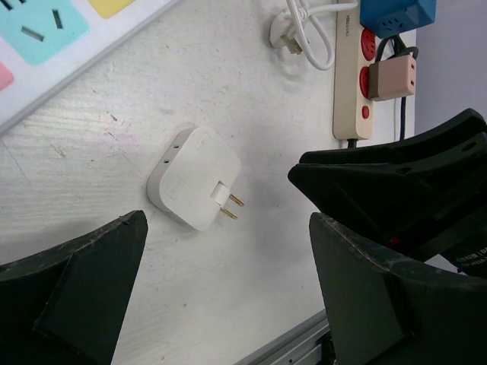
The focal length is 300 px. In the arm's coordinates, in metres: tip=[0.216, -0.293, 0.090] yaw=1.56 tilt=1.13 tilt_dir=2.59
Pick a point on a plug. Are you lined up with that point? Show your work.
Plug: pixel (190, 184)
Going straight down, the gripper lands at: (158, 211)
Error right in the image ≈ 0.020 m
Error up in the image ≈ 0.017 m
Image right, in the arm's axes = (cos(yaw), sin(yaw)) = (cos(1.56), sin(1.56)) = (0.011, 1.000)
Image up, in the arm's axes = (-sin(yaw), cos(yaw)) = (-1.000, 0.011)
Move = error right · image right + error up · image up = 0.020 · (0.011, 1.000) + 0.017 · (-1.000, 0.011) = (-0.017, 0.020) m
New position = tip + move = (0.216, -0.293) + (-0.017, 0.020) = (0.199, -0.273) m
Length of the move = √((-0.017)² + 0.020²) = 0.026 m
Lined up (within 0.02 m)? 0.026 ≥ 0.02, so no
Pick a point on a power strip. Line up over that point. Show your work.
Power strip: pixel (355, 41)
Going straight down, the gripper lands at: (158, 211)
Error right in the image ≈ 0.235 m
Error up in the image ≈ 0.183 m
Image right, in the arm's axes = (cos(yaw), sin(yaw)) = (cos(1.56), sin(1.56)) = (0.011, 1.000)
Image up, in the arm's axes = (-sin(yaw), cos(yaw)) = (-1.000, 0.011)
Move = error right · image right + error up · image up = 0.235 · (0.011, 1.000) + 0.183 · (-1.000, 0.011) = (-0.180, 0.237) m
New position = tip + move = (0.216, -0.293) + (-0.180, 0.237) = (0.036, -0.056) m
Length of the move = √((-0.180)² + 0.237²) = 0.298 m
Lined up before moving (within 0.02 m)? 0.298 ≥ 0.02, so no
